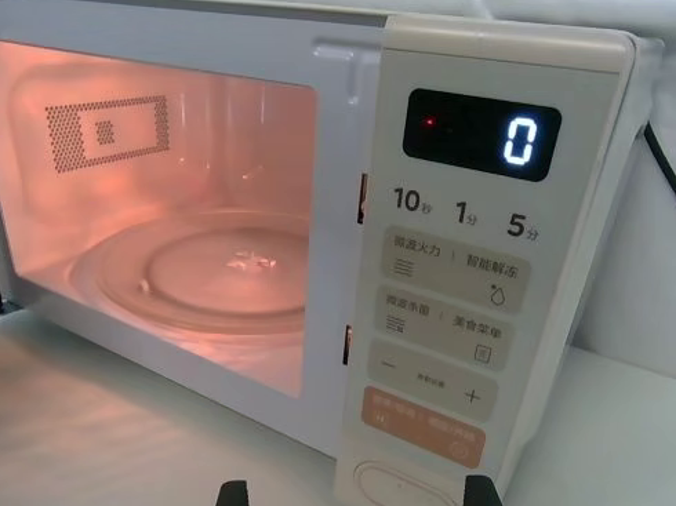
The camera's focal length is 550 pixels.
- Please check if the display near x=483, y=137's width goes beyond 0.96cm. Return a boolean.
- true
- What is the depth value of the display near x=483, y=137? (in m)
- Around 0.186m.
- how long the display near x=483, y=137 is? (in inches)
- I'd put the display near x=483, y=137 at 2.1in.
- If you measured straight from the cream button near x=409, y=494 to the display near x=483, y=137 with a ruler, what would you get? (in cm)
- Roughly 17.2cm.
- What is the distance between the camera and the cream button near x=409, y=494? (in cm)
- Depth: 27.0cm.
